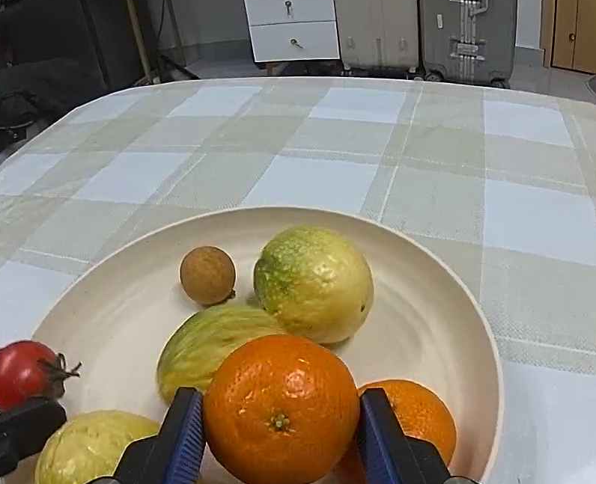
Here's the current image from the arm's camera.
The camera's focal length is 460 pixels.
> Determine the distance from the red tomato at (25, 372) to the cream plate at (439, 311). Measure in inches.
around 6.6 inches
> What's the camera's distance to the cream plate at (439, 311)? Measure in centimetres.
around 19.5 centimetres
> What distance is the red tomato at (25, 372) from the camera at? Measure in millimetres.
around 130 millimetres
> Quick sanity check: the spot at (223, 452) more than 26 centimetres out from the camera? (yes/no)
no
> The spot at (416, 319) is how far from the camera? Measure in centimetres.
around 20.1 centimetres
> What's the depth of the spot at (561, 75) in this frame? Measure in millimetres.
around 2424 millimetres
